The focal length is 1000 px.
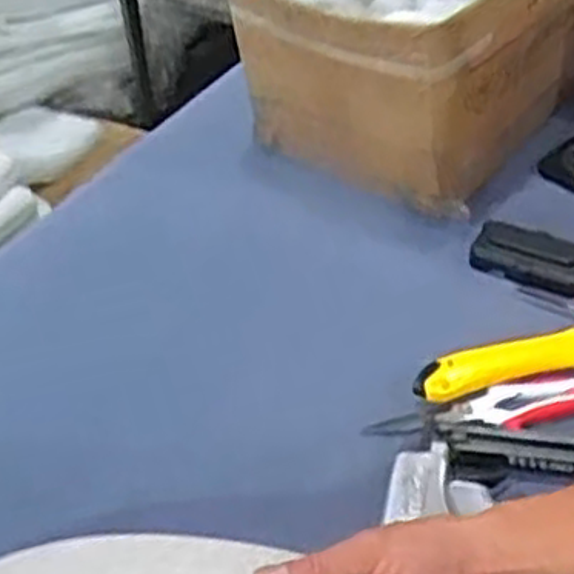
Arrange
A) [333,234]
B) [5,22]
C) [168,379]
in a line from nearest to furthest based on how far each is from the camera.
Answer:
[168,379] → [333,234] → [5,22]

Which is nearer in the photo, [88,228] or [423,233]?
[423,233]

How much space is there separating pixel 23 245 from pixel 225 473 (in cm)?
38.7

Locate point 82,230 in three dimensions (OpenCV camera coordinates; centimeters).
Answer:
(-20.2, -5.7, 101.0)

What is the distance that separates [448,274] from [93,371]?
0.32m

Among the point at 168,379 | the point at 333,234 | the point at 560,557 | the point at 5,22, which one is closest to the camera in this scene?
the point at 560,557

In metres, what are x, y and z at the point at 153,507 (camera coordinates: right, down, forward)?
(-0.096, 0.159, 0.731)

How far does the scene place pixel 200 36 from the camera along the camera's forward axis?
2.65 meters

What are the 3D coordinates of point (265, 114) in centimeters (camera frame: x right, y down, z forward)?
(-2.1, -17.2, 100.3)

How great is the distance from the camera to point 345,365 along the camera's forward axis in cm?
82.7

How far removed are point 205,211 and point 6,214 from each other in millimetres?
704

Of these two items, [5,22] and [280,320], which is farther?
[5,22]

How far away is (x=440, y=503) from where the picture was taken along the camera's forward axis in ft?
2.17

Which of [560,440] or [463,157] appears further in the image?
[463,157]

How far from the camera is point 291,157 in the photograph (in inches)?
40.00

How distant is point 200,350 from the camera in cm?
86.3

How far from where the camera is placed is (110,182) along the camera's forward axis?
106.4 centimetres

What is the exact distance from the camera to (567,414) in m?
0.73

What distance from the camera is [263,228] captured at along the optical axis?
3.166 feet

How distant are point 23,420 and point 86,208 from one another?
0.26m

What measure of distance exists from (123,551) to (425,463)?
20.7 cm

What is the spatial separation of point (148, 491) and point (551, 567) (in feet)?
1.16

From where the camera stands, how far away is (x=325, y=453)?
2.467 ft
